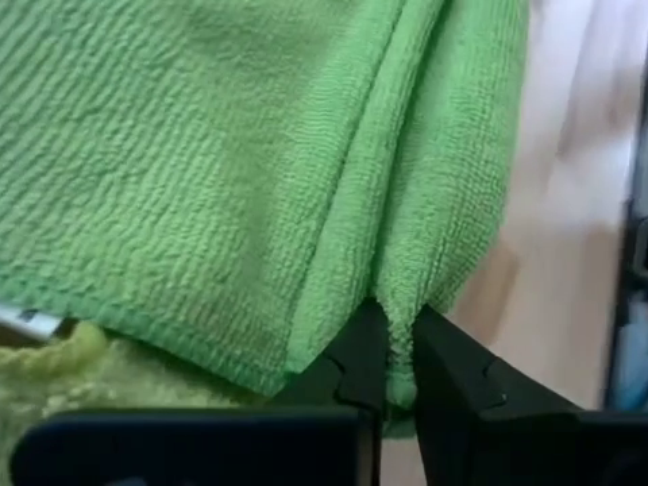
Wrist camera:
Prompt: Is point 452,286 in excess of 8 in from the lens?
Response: no

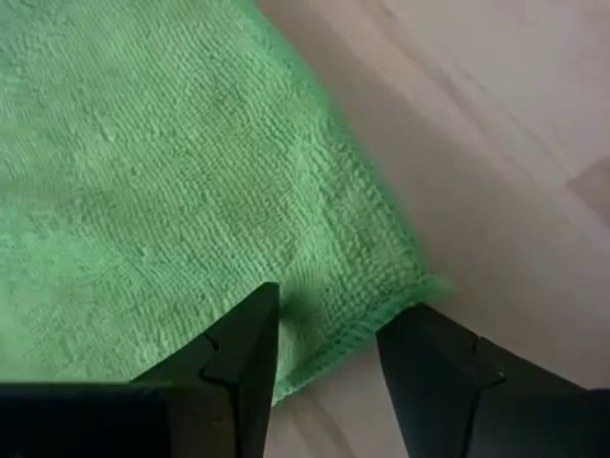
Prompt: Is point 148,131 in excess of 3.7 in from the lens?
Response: yes

